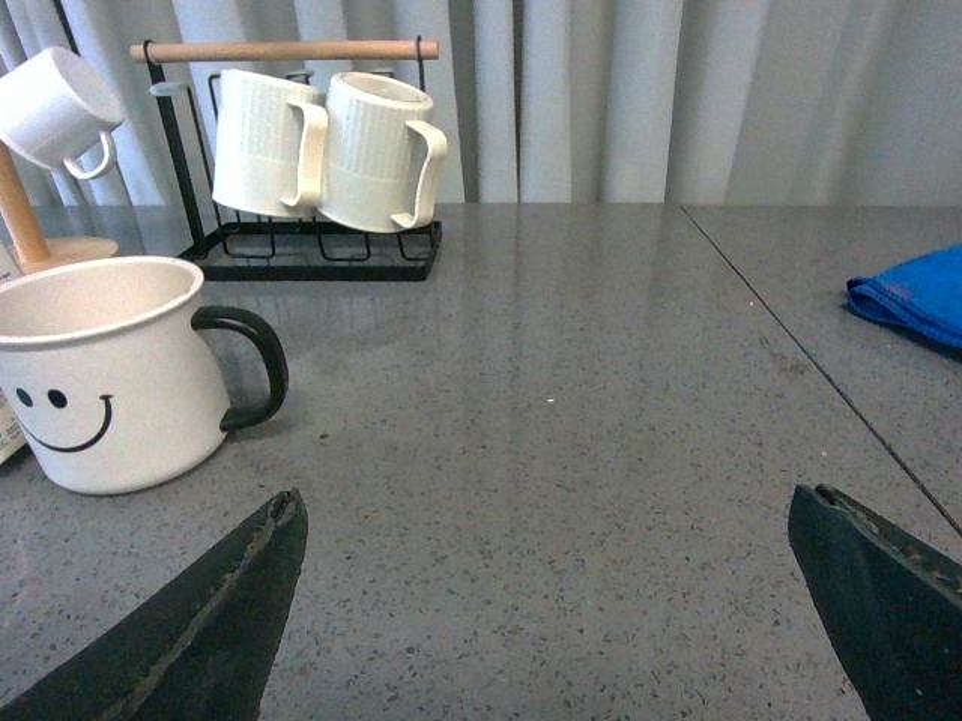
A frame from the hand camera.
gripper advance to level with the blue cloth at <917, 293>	309 millimetres.
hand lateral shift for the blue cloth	295 millimetres to the right.
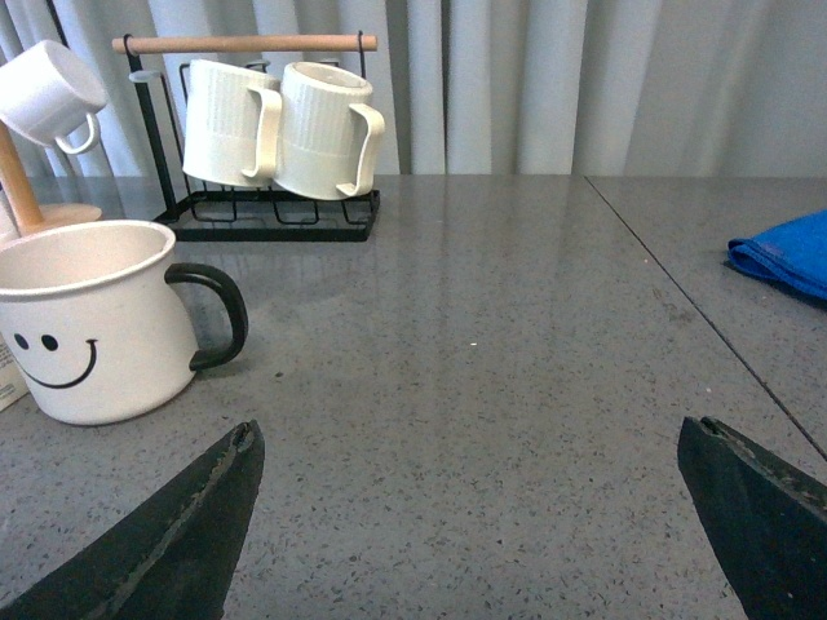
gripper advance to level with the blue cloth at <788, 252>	309 millimetres.
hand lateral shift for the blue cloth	295 millimetres to the right.
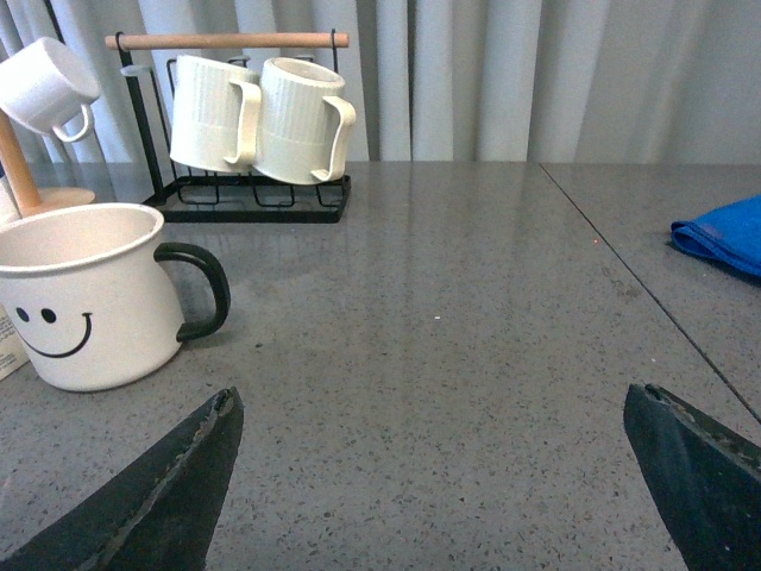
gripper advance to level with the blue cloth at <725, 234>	306 millimetres.
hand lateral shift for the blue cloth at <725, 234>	294 millimetres to the right.
